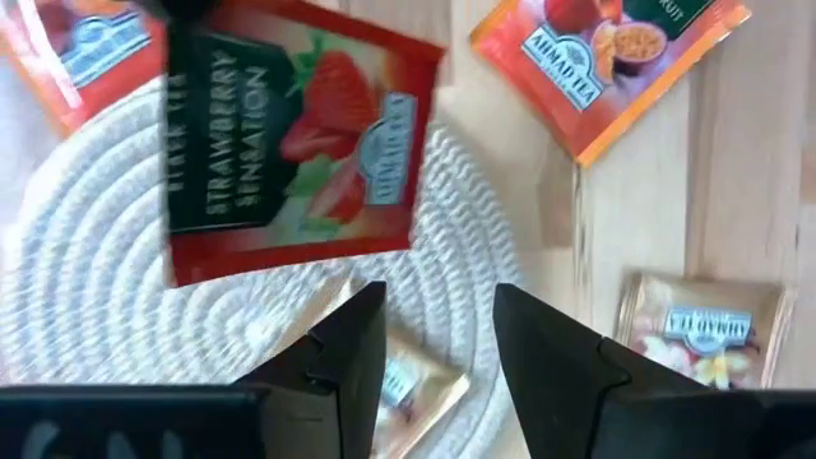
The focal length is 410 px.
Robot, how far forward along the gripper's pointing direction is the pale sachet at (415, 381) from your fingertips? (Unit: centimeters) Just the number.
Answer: 2.8
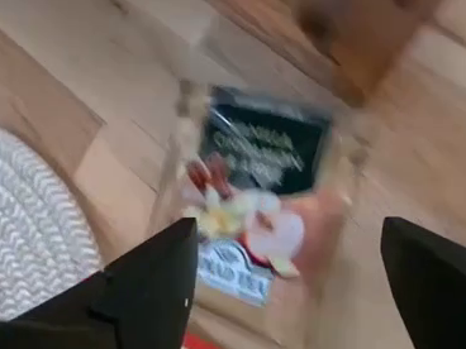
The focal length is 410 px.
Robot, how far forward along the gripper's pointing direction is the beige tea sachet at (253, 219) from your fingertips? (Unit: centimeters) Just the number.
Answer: 2.4
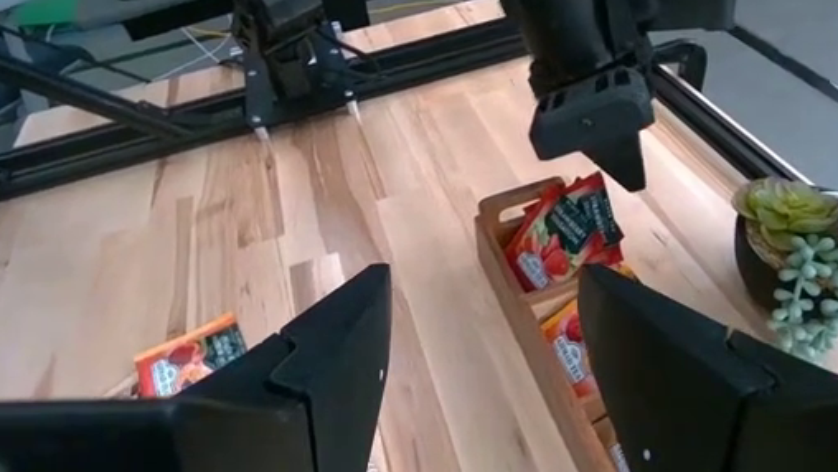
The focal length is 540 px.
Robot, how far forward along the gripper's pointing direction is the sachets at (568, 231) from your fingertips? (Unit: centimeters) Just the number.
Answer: 23.5
